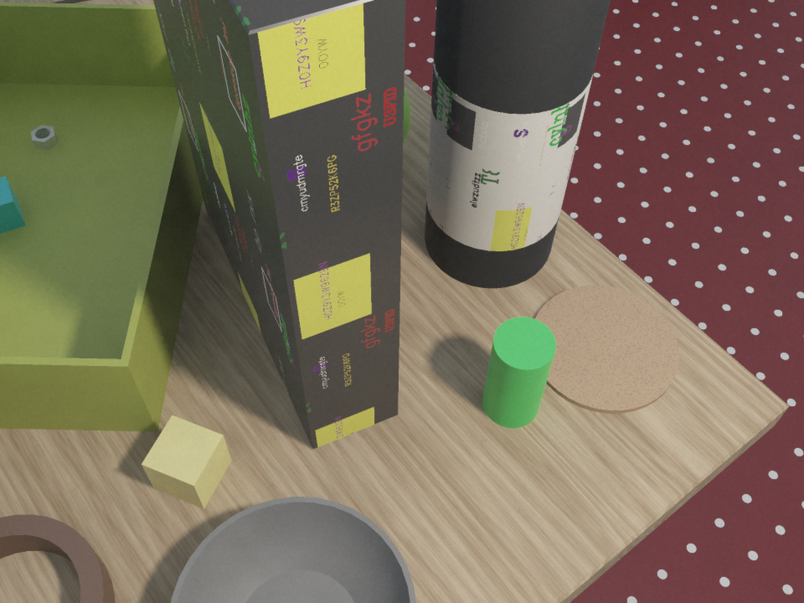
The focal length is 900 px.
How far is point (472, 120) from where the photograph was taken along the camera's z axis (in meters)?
0.482

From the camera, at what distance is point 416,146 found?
2.201 feet

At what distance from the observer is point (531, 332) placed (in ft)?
1.627

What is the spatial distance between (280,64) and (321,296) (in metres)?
0.136

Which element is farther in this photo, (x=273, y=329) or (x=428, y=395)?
(x=428, y=395)

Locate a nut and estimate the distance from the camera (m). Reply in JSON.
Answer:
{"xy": [43, 133], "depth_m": 0.665}

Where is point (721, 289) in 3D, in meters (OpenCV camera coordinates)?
(0.502, -0.019, 1.415)

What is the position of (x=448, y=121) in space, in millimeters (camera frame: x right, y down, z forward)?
(26, -100, 498)

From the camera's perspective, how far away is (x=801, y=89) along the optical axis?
1.684 m

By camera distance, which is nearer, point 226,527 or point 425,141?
point 226,527

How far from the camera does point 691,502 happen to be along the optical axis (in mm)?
1209

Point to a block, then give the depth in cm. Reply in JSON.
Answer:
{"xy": [187, 461], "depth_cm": 48.7}

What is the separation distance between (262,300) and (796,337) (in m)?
1.097

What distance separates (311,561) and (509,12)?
29.8cm

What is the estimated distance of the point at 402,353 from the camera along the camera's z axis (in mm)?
567

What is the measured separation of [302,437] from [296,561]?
77mm

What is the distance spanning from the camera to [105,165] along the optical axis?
0.652 metres

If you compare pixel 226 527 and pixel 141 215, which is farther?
pixel 141 215

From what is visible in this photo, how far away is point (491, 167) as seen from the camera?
0.504 meters
